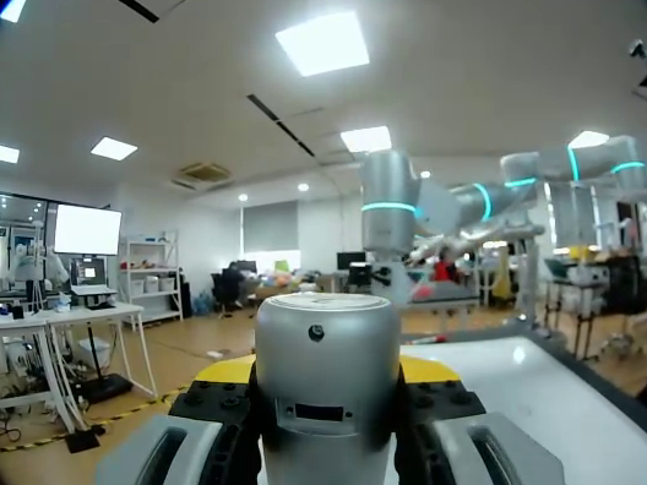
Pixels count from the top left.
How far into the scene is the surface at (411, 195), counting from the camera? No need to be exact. 17 inches.
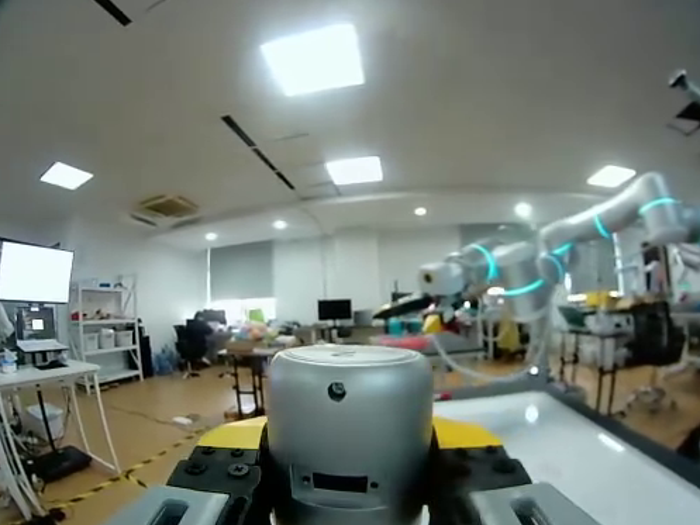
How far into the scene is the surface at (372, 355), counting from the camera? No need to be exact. 3 inches.
